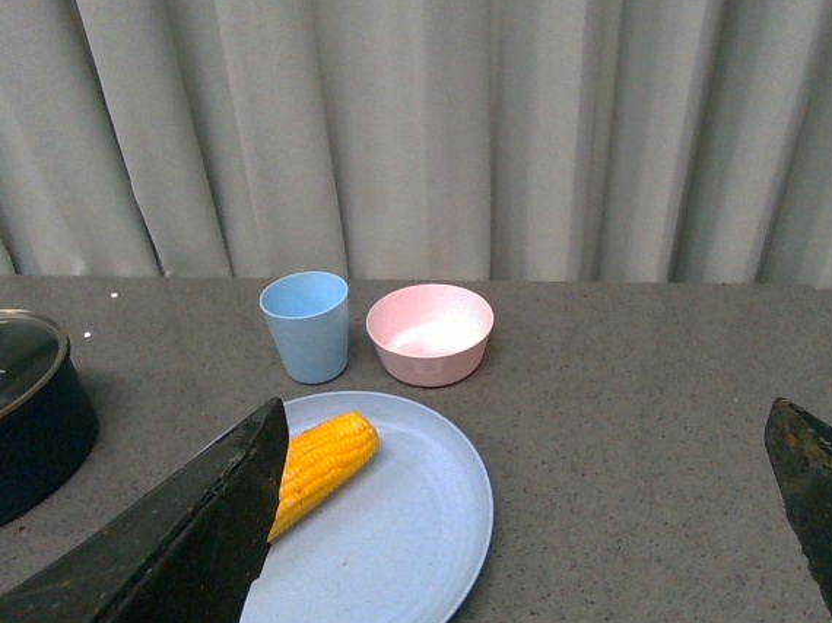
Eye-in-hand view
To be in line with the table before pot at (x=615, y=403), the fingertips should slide 12 cm right.
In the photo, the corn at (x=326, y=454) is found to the left of the gripper.
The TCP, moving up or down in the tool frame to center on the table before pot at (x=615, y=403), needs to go 28 cm down.
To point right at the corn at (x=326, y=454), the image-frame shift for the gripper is down.
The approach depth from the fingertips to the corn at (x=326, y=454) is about 21 cm.
